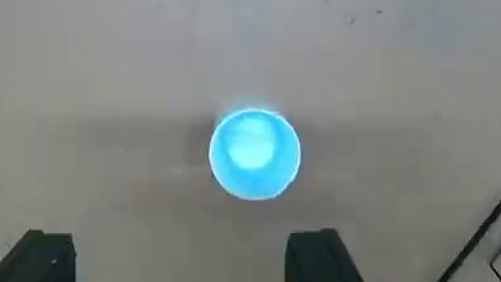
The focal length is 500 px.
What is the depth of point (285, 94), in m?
0.576
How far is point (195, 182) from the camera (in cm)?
58.8
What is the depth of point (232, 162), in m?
0.558
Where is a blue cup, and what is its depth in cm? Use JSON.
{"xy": [255, 153], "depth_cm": 55.9}
